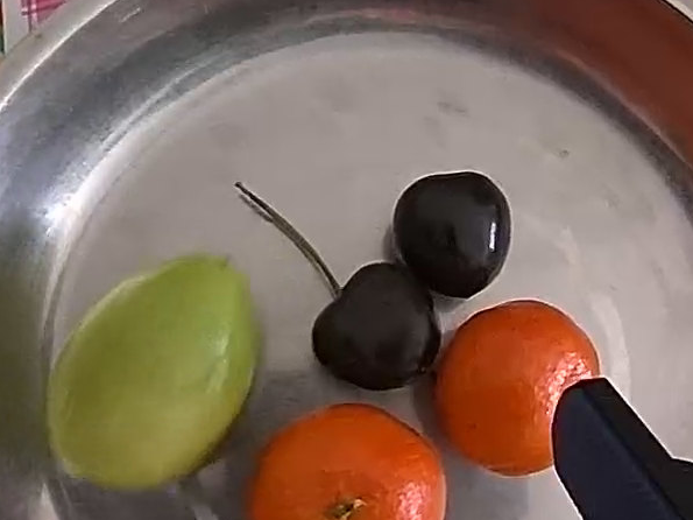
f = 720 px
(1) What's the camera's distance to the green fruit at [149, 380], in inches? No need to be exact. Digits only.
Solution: 5
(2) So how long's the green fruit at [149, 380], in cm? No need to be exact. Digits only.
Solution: 6
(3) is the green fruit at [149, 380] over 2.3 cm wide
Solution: Yes.
